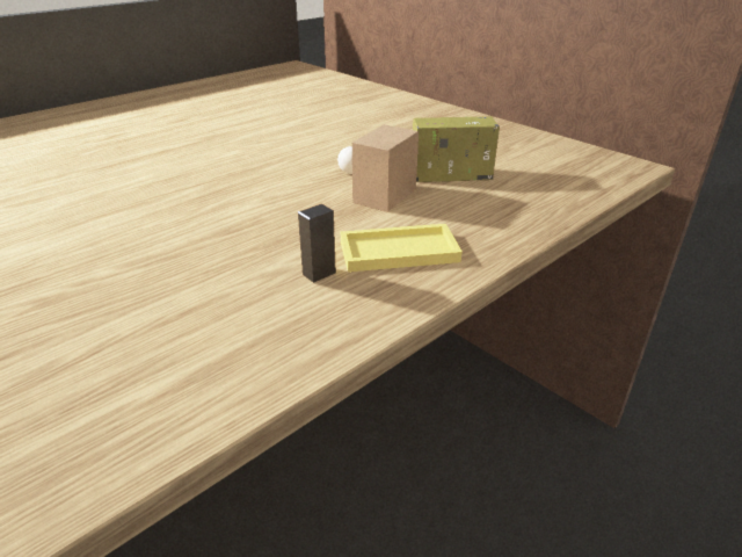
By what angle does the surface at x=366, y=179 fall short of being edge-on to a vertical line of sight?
approx. 0 deg
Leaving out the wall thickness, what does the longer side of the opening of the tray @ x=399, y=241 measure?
approx. 0.12m
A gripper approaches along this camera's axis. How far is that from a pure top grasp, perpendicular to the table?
approx. 56 deg
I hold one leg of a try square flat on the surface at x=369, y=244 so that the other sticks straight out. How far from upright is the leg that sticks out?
approx. 1 deg
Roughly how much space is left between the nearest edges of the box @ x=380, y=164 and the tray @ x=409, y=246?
approx. 0.07m
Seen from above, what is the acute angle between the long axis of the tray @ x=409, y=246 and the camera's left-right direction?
approx. 9 deg
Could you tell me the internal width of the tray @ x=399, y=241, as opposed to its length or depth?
approx. 0.06m
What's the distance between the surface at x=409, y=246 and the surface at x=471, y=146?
approx. 0.23m
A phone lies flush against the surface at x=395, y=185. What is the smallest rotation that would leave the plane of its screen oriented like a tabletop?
approx. 90 deg
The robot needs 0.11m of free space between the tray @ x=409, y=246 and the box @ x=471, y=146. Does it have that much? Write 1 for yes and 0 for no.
1
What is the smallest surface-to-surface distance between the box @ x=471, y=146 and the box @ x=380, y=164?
approx. 0.02m
